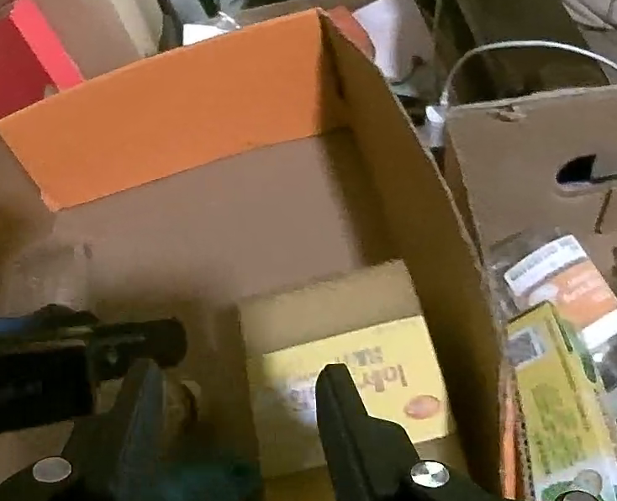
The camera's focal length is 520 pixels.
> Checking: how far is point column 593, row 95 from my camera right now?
Its depth is about 26.3 cm.
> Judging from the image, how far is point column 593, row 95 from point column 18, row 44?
Roughly 63.3 cm in a straight line.
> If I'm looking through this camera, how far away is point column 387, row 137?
Approximately 26.2 cm.
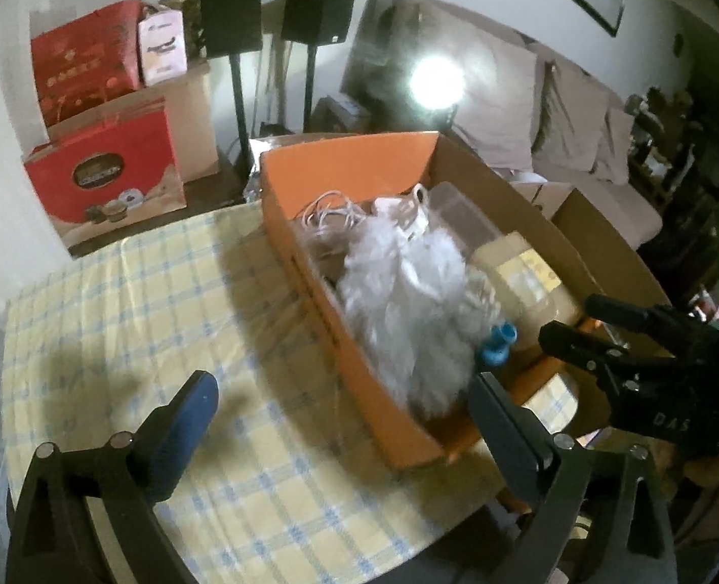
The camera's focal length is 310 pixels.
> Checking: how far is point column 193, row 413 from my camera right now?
Its depth is about 8.5 cm.
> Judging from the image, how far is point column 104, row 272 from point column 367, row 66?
Roughly 100.8 cm in a straight line.
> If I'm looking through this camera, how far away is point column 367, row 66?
Approximately 86.4 cm.
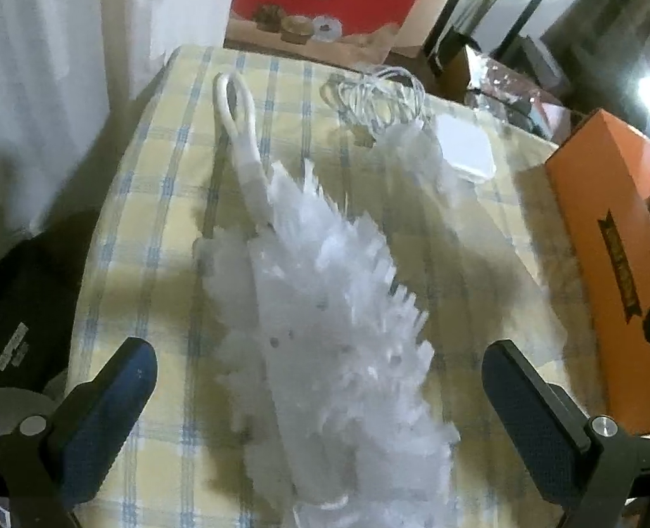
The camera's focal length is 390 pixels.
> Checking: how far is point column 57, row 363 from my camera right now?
Its depth is about 34.6 cm.
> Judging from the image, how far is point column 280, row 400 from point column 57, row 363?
Roughly 35.0 cm in a straight line.
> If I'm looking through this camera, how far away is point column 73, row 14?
Approximately 20.3 cm.
